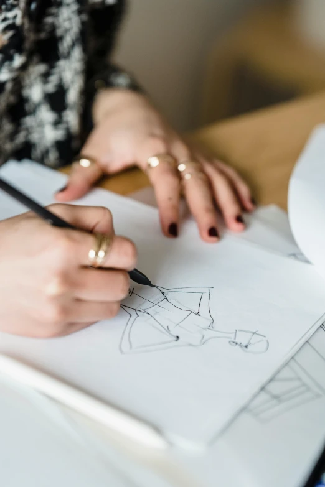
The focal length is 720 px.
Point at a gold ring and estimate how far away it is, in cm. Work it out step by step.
Position in the image: (99, 249)
Edges: (93, 267), (106, 233)
Span in pixels = sqrt((106 - 93)^2 + (267 - 233)^2) = 36 px
Physical span: about 2.1 cm
Distance = focal length * physical span / span in pixels = 720 * 2.1 / 36 = 42.0 cm
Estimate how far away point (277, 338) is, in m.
0.431
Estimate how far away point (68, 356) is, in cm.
41.8
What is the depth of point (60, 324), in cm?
42.4
